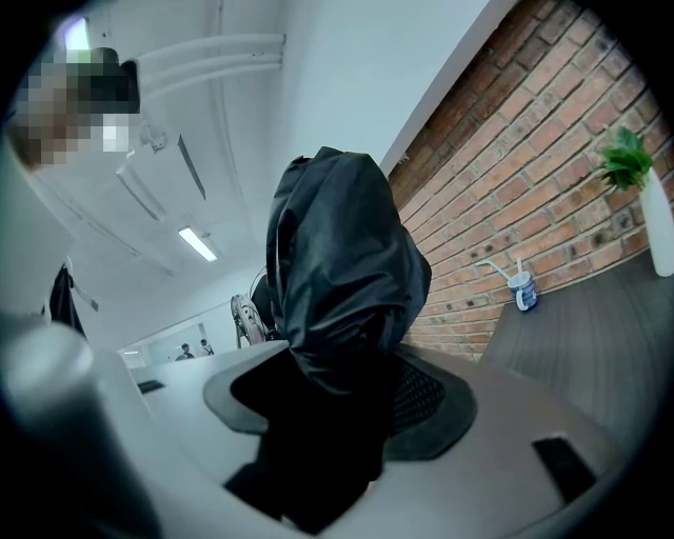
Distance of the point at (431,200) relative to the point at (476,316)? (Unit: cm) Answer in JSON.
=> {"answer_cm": 52.3}
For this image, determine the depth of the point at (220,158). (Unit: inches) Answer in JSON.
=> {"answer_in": 62.3}
